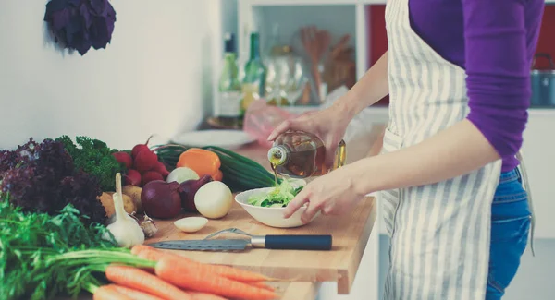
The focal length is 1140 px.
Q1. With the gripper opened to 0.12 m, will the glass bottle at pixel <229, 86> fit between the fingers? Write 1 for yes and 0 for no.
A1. 1

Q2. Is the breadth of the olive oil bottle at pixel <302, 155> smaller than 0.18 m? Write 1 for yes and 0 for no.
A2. 1

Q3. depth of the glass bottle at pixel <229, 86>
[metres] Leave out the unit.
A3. 3.3

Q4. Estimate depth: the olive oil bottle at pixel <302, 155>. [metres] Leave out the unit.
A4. 2.2

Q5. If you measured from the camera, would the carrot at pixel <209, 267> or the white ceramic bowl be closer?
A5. carrot

